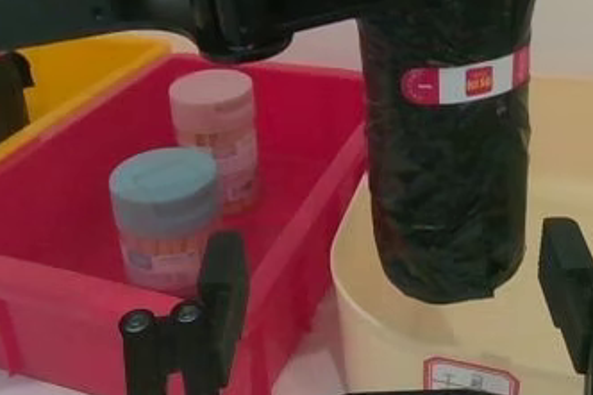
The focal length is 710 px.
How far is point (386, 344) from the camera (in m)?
0.24
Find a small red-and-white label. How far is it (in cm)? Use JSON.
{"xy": [470, 81], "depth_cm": 16.8}
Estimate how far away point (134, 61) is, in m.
0.48
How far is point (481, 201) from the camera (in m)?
0.18
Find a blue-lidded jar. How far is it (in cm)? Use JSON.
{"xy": [163, 213], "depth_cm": 30.7}
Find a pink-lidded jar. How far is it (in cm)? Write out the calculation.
Pixel: (217, 134)
Endpoints: (208, 71), (228, 212)
Size in the image = √((228 − 208)² + (212 − 71)²) = 142 px
Real size ≈ 8.7 cm
Distance from the camera = focal length × real size ÷ size in the image = 710 × 8.7 ÷ 142 = 43.5 cm
